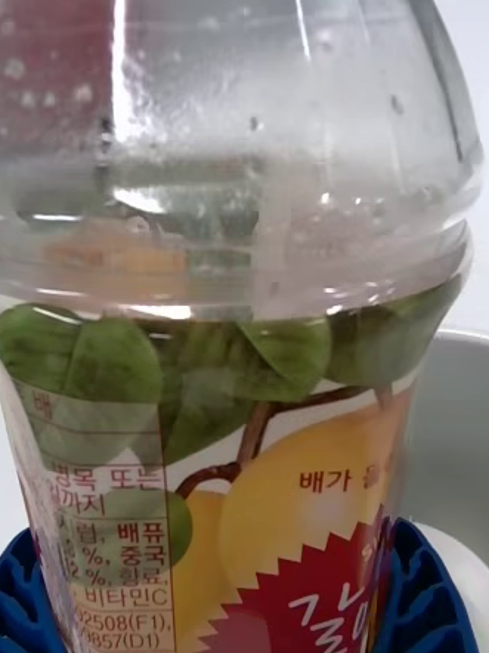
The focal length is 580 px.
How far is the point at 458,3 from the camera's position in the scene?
70.7 cm

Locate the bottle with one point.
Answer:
[204, 299]

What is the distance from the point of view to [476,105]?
2.002 ft

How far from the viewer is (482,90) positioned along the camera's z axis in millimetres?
620

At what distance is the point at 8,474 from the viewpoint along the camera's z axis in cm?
49.2
